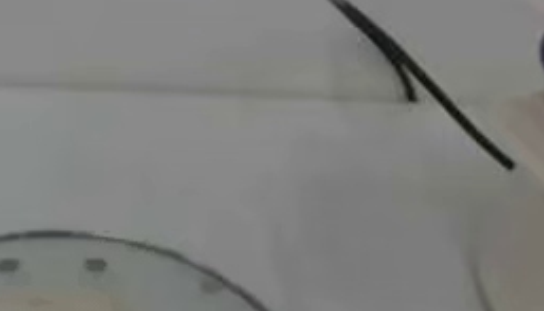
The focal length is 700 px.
**Question:** I need the depth offset of pixel (147, 187) relative to pixel (519, 202), please. Measure in centimetres.
**Answer:** 7.0

**Question:** Camera distance of pixel (350, 115)? Measure in centimetres.
**Answer:** 65.2

**Question:** Estimate the distance between the camera and pixel (1, 121). Measure in centimetres.
**Answer:** 55.9

**Question:** Distance of pixel (174, 204) from camera < 90 cm?
**Answer:** yes

**Question:** If you measured from the camera, would pixel (356, 189) or pixel (255, 278) be closer?
**Answer:** pixel (255, 278)

